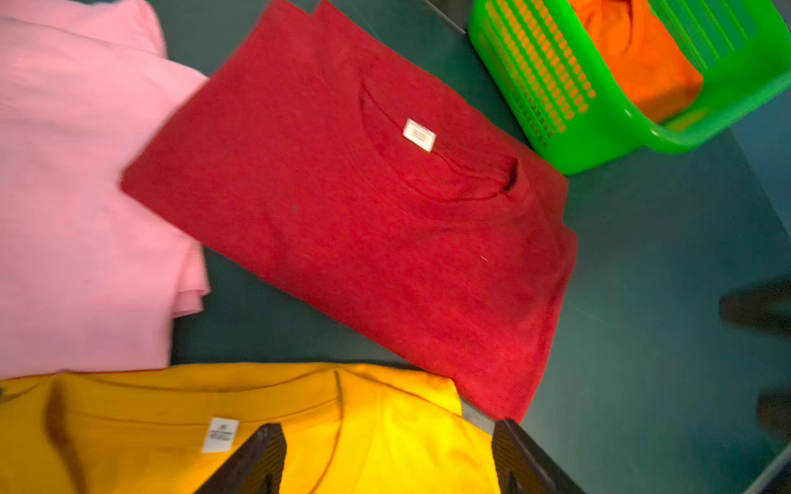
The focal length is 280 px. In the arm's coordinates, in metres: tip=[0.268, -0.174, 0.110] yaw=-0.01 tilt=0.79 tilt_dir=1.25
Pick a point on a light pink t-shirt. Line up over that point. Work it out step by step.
Light pink t-shirt: pixel (103, 271)
Spot straight below the gripper: (353, 379)
Offset right in the picture ~ -0.137 m
Offset up in the picture ~ 0.056 m
Picture right, in the arm's axes = (cos(yaw), sin(yaw)) = (cos(-0.01), sin(-0.01)) = (1.000, -0.010)
Picture up, in the arm's axes = (-sin(yaw), cos(yaw)) = (0.010, 1.000)
Move = offset right * picture right + offset up * picture up = -0.137 * (1.000, -0.010) + 0.056 * (0.010, 1.000) = (-0.136, 0.057) m
Goal = tip + move = (0.268, -0.174) + (-0.136, 0.057) = (0.132, -0.117) m
Distance to move = sqrt((-0.136)**2 + 0.057**2) = 0.147 m
Lined up before moving (within 0.02 m)? 0.147 >= 0.02, so no
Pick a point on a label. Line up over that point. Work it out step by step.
Label: pixel (418, 134)
Spot straight below the gripper: (353, 379)
Offset right in the picture ~ 0.049 m
Offset up in the picture ~ 0.177 m
Picture right, in the arm's axes = (cos(yaw), sin(yaw)) = (cos(-0.01), sin(-0.01)) = (1.000, -0.010)
Picture up, in the arm's axes = (-sin(yaw), cos(yaw)) = (0.010, 1.000)
Move = offset right * picture right + offset up * picture up = 0.049 * (1.000, -0.010) + 0.177 * (0.010, 1.000) = (0.051, 0.177) m
Goal = tip + move = (0.268, -0.174) + (0.051, 0.177) = (0.319, 0.003) m
Distance to move = sqrt(0.051**2 + 0.177**2) = 0.184 m
Lined up before moving (within 0.02 m)? 0.184 >= 0.02, so no
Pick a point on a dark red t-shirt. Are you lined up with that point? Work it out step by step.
Dark red t-shirt: pixel (427, 245)
Spot straight below the gripper: (353, 379)
Offset right in the picture ~ 0.053 m
Offset up in the picture ~ 0.086 m
Picture right, in the arm's axes = (cos(yaw), sin(yaw)) = (cos(-0.01), sin(-0.01)) = (1.000, -0.010)
Picture up, in the arm's axes = (-sin(yaw), cos(yaw)) = (0.010, 1.000)
Move = offset right * picture right + offset up * picture up = 0.053 * (1.000, -0.010) + 0.086 * (0.010, 1.000) = (0.054, 0.085) m
Goal = tip + move = (0.268, -0.174) + (0.054, 0.085) = (0.322, -0.089) m
Distance to move = sqrt(0.054**2 + 0.085**2) = 0.101 m
Lined up (within 0.02 m)? 0.101 >= 0.02, so no
